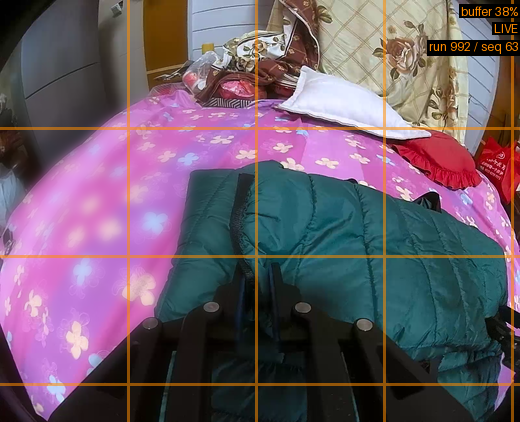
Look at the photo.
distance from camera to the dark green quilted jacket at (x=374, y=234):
14 cm
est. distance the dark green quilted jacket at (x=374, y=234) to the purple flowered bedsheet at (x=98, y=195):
40 cm
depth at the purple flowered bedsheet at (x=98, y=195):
26 cm
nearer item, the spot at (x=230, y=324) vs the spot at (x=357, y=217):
The spot at (x=230, y=324)
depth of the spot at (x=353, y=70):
60 cm
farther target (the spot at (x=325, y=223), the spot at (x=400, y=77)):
The spot at (x=400, y=77)
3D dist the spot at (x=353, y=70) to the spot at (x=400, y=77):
21 cm
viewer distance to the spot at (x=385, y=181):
31 cm
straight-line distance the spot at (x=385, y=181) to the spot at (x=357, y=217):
23 cm
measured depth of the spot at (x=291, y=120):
48 cm
